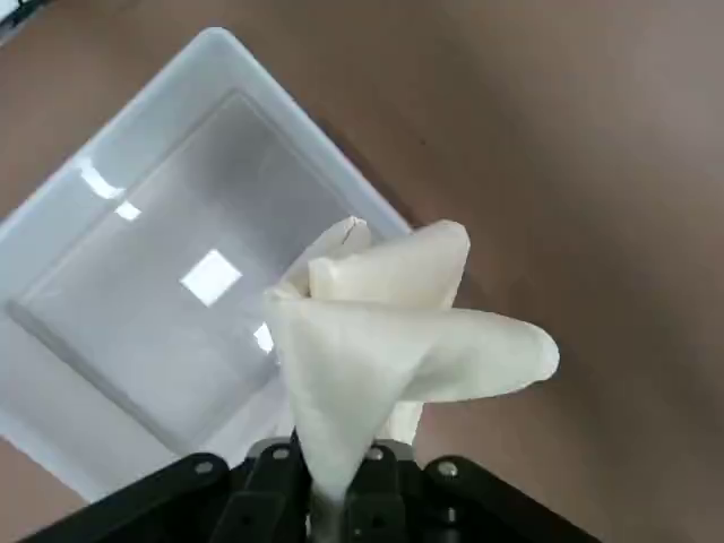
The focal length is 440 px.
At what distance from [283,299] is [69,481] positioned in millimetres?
314

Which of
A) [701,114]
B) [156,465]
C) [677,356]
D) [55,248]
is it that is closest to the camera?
[55,248]

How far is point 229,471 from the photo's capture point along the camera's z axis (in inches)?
4.24

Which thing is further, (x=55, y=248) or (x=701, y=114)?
(x=701, y=114)

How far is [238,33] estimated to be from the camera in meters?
0.396

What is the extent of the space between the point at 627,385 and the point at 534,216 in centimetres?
22.0

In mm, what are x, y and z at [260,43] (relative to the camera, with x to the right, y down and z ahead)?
(-94, -215, 399)

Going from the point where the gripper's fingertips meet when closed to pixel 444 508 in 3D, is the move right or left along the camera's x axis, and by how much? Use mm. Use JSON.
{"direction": "right", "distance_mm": 26}

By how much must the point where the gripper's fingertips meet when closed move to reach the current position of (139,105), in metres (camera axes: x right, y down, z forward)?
(-0.148, -0.171, 0.148)

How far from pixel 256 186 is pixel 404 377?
12.69 inches

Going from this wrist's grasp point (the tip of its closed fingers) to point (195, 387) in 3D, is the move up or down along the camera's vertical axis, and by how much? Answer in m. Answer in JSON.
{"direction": "down", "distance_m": 0.058}

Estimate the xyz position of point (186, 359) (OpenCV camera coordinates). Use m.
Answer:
(-0.174, 0.080, 0.428)

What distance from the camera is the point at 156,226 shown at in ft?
1.343

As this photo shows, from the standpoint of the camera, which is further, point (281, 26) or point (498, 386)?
point (281, 26)

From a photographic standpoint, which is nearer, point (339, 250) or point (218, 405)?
point (339, 250)

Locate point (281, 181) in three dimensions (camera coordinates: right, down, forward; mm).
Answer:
(-79, -92, 419)

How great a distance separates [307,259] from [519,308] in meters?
0.360

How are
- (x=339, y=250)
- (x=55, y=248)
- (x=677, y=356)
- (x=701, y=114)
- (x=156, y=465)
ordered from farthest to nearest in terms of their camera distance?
(x=677, y=356) → (x=701, y=114) → (x=156, y=465) → (x=55, y=248) → (x=339, y=250)

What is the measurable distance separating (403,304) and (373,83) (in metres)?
0.320

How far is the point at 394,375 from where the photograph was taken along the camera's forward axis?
5.41 inches

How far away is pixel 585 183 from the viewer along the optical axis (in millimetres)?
447

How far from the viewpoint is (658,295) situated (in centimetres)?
47.0

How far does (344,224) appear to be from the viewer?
164mm

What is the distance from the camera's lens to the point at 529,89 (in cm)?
43.2

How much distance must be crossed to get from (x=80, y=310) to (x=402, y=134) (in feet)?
1.142

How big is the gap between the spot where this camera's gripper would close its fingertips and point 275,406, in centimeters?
29.0

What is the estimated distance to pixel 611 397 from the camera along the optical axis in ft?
1.586
